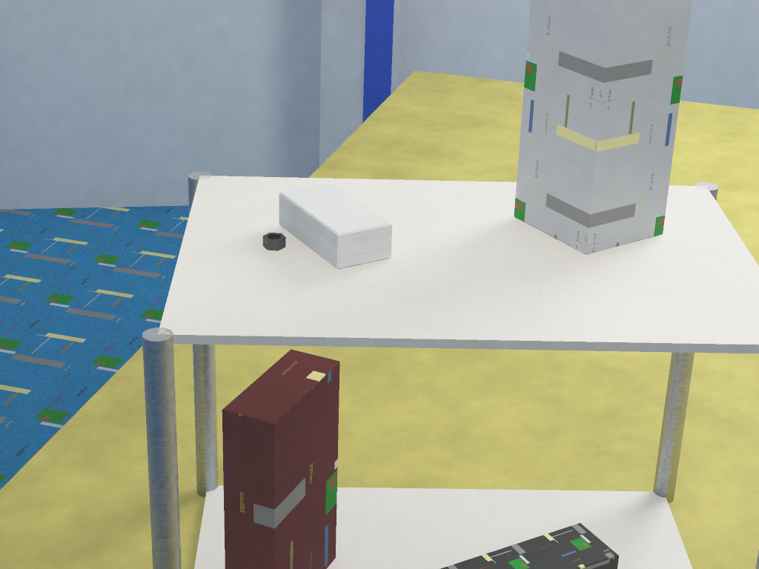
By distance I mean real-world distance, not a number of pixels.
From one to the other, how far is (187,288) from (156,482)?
0.114m

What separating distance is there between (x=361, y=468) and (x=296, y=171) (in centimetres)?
231.7

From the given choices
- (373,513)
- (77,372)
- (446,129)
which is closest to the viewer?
(373,513)

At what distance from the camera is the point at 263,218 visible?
92.3 cm

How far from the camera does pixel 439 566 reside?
1.015 m

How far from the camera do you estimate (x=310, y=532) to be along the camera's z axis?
3.163 feet

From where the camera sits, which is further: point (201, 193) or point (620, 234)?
point (201, 193)

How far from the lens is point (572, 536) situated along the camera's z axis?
988 millimetres

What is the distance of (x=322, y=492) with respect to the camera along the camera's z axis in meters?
0.969

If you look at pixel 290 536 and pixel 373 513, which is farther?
pixel 373 513

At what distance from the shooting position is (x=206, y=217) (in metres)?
0.921

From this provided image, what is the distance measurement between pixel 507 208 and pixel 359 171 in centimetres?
83.2

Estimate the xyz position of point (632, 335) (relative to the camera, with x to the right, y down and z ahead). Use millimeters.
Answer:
(142, 29, 783)

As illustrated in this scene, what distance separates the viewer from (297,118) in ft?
11.000

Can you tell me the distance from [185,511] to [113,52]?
2311 millimetres

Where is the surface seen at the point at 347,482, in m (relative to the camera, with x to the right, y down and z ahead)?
(-0.026, 0.160, 1.122)

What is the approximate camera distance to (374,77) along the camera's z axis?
308.5cm
